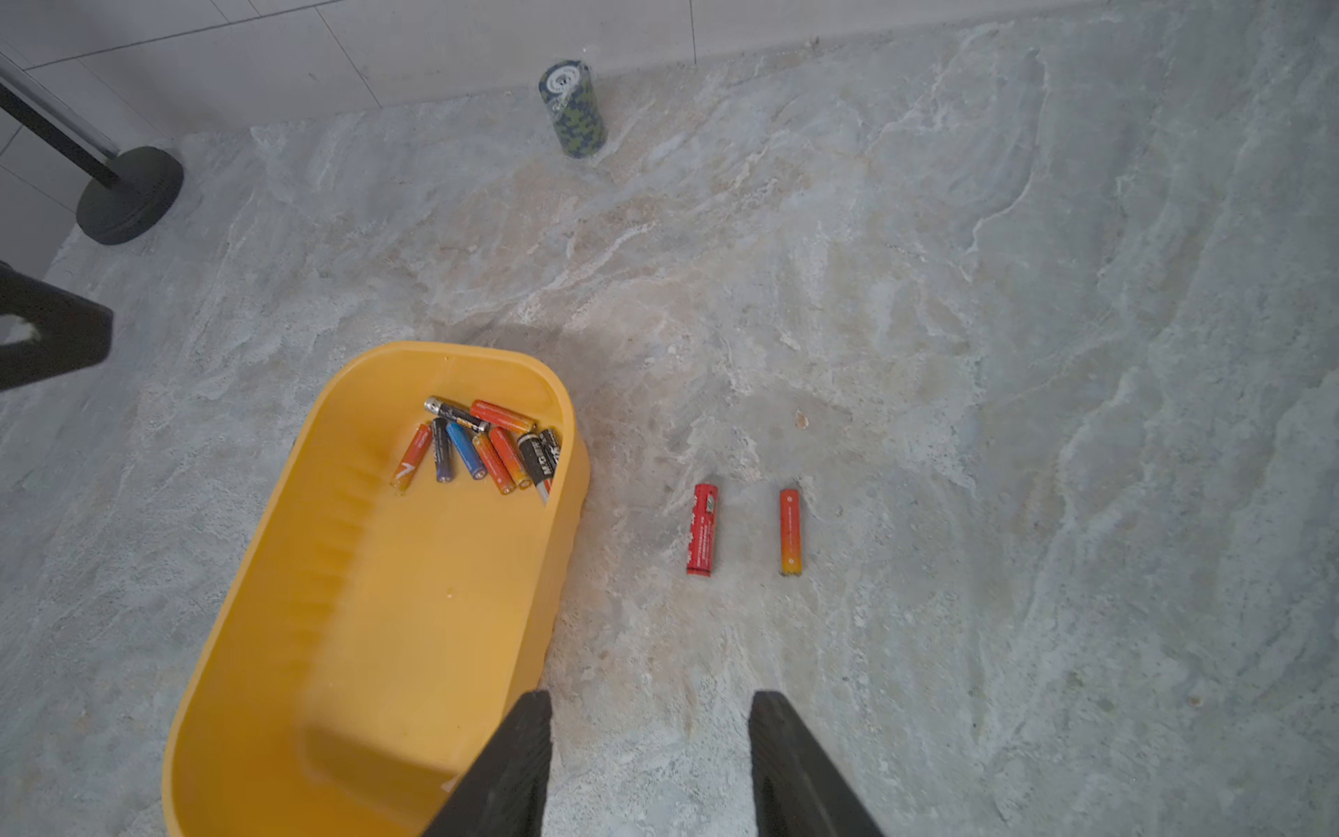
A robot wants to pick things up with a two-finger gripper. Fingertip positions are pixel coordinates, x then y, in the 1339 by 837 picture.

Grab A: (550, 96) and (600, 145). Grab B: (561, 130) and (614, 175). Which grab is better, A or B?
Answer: A

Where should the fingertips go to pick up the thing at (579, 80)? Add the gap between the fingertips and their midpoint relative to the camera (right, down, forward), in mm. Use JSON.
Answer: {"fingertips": [[543, 133], [612, 100]], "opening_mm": 61, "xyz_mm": [-58, -248, 382]}

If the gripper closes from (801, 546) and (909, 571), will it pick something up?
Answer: No

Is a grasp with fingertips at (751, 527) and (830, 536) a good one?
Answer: Yes

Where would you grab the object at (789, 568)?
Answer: [[760, 530], [819, 536]]

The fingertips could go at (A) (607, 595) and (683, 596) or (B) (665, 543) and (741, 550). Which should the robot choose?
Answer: B

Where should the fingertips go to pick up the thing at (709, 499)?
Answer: [[674, 528], [733, 534]]

